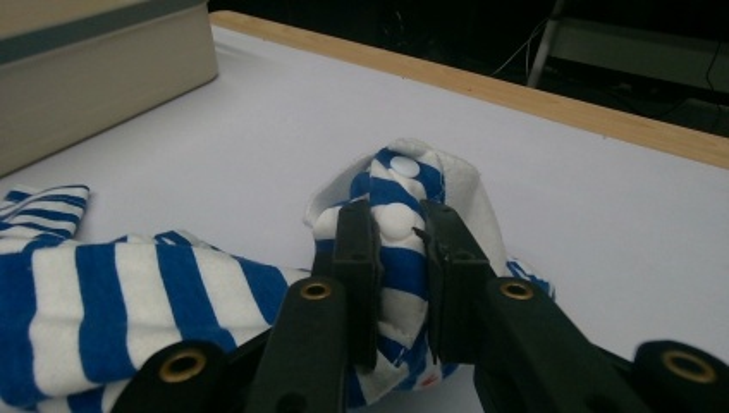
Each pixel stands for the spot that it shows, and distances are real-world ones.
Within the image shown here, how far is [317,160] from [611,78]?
1.964 meters

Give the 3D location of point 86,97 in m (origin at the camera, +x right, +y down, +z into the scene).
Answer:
(-0.221, -0.087, 0.295)

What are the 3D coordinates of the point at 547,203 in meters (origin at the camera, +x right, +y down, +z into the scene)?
(0.130, -0.002, 0.263)

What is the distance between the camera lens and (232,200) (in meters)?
0.260

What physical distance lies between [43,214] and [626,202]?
39.0 centimetres

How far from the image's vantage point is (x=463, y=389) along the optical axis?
0.562 feet

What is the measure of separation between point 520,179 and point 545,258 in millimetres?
76

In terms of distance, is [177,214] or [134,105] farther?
[134,105]

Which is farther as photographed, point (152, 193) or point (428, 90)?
point (428, 90)

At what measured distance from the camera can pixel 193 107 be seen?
0.351 metres

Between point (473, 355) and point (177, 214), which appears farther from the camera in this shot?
point (177, 214)

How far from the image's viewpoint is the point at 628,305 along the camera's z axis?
20.4 centimetres

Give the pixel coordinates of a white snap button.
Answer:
[401,164]

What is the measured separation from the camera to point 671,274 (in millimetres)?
220

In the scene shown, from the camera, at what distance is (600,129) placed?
0.367 metres

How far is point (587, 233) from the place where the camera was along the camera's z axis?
24.3cm

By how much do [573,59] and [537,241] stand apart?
1.552 metres

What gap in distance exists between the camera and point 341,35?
1.573 meters
